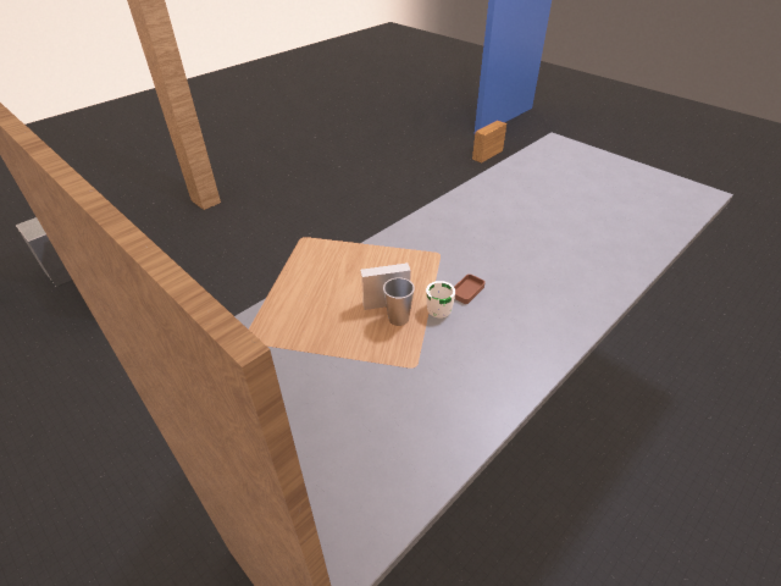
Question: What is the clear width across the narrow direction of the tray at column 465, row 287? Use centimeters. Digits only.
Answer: 4.7

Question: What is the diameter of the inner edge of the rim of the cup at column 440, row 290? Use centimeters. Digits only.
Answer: 5.6

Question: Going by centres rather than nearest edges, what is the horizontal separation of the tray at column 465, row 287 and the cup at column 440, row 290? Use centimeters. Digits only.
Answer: 9.7

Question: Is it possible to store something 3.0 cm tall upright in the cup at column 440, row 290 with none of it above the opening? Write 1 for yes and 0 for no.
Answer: 1

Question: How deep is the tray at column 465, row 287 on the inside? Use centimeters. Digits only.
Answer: 1.4

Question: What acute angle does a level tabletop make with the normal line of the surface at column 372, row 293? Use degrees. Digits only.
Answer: 0

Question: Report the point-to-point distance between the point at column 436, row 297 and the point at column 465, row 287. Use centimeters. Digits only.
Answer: 9.2

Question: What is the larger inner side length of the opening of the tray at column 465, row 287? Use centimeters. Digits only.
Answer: 8.2

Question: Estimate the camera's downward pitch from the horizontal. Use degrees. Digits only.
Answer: 42

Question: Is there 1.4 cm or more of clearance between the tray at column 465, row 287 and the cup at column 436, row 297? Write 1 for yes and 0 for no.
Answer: 1

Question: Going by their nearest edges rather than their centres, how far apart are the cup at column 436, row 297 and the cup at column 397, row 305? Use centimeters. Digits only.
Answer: 3.7

